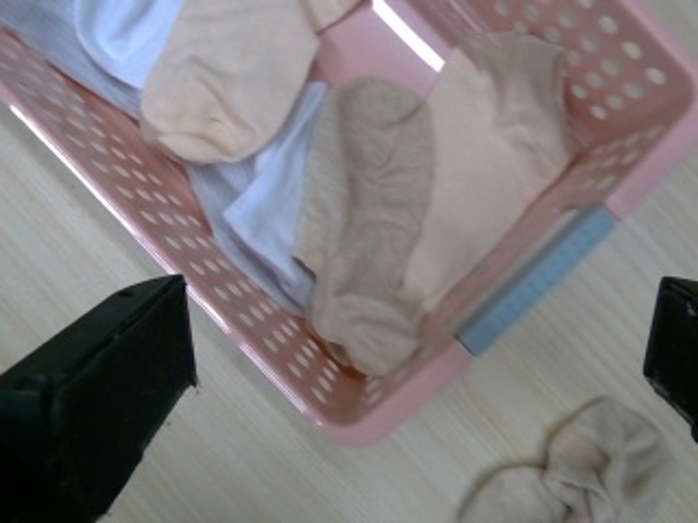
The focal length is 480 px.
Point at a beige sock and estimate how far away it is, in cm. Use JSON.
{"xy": [369, 164], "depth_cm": 25.7}
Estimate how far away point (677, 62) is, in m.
0.187
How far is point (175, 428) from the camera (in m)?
0.273
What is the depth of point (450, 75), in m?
0.265
